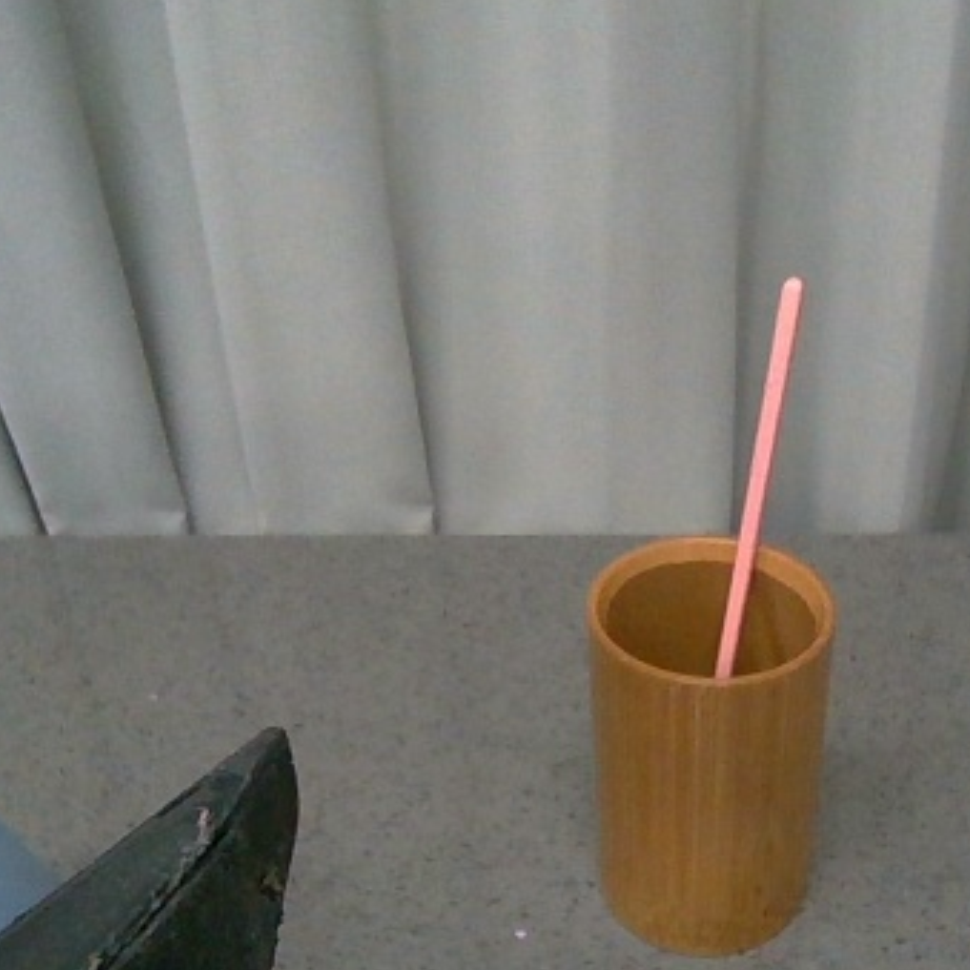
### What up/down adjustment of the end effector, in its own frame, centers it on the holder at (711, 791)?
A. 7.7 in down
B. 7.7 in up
A

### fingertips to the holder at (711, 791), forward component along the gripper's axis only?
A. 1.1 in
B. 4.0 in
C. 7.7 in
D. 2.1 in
C

